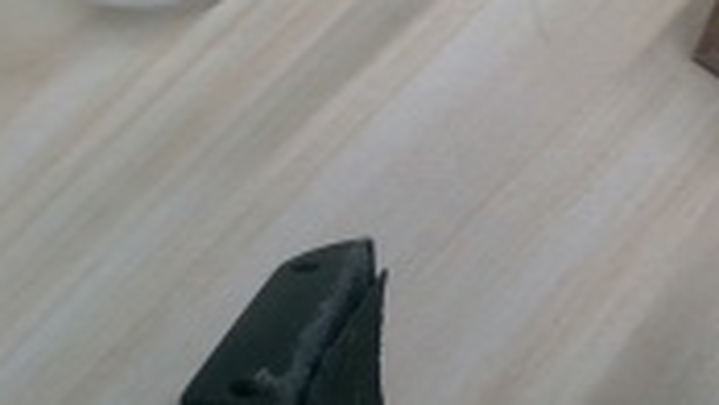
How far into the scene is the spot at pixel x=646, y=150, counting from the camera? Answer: 15.3 centimeters
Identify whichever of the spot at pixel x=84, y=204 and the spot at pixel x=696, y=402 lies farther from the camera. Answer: the spot at pixel x=84, y=204
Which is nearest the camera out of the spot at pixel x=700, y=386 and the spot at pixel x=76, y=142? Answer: the spot at pixel x=700, y=386
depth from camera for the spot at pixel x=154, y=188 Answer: 15.6 centimeters
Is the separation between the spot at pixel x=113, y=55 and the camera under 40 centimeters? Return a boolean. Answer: true
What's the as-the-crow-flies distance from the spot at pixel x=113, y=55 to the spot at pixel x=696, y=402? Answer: 11.5 centimeters
